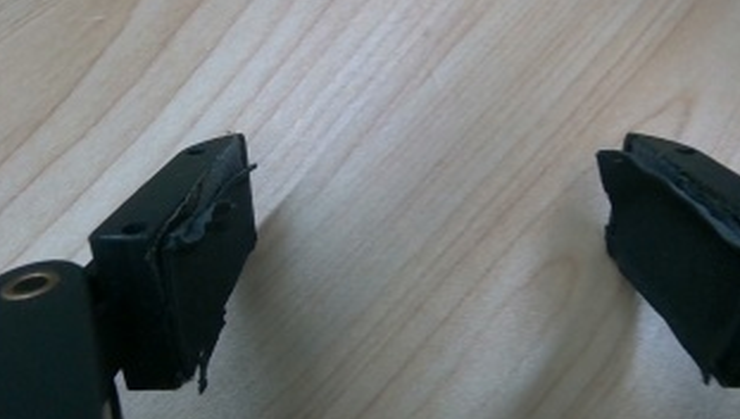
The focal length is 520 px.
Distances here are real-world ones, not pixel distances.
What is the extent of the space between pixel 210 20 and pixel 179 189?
6.9 cm

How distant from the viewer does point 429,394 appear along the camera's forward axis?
3.66 inches

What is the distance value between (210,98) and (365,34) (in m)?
0.039

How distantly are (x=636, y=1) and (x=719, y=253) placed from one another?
0.276 feet

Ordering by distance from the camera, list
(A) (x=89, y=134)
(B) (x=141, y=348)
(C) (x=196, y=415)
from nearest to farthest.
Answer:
1. (B) (x=141, y=348)
2. (C) (x=196, y=415)
3. (A) (x=89, y=134)

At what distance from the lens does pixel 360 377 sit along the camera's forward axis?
95 millimetres

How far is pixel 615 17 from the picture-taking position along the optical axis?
0.396ft

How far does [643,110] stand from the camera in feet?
0.366

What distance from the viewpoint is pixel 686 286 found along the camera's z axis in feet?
0.237

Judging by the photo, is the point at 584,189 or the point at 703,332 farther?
the point at 584,189

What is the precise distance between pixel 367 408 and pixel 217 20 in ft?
0.313

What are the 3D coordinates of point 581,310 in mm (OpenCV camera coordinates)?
(40, 19, 97)

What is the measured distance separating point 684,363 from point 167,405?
9.3 centimetres

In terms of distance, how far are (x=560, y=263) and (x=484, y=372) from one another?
0.026m

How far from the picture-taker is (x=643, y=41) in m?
0.118

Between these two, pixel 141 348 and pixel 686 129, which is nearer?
pixel 141 348

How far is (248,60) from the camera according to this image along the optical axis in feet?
0.397

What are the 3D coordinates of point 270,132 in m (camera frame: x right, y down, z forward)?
(-0.022, -0.017, 0.114)

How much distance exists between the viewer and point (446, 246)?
4.04 inches

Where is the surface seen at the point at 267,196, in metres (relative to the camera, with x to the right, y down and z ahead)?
(-0.021, -0.003, 0.108)

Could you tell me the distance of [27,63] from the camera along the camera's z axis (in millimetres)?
124

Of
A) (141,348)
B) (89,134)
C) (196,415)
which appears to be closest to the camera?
(141,348)

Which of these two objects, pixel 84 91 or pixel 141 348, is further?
pixel 84 91
